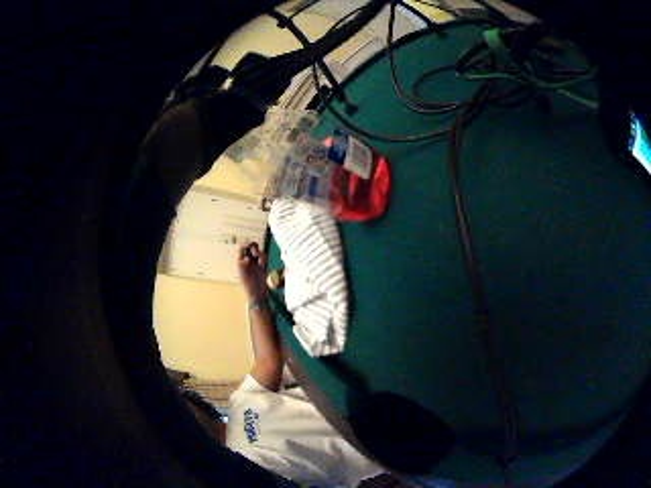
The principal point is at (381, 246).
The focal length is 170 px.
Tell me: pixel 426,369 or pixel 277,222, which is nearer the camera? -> pixel 426,369
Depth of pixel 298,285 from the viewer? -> 23.3cm
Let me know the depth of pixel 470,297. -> 11.3cm
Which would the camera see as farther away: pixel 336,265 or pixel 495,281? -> pixel 336,265
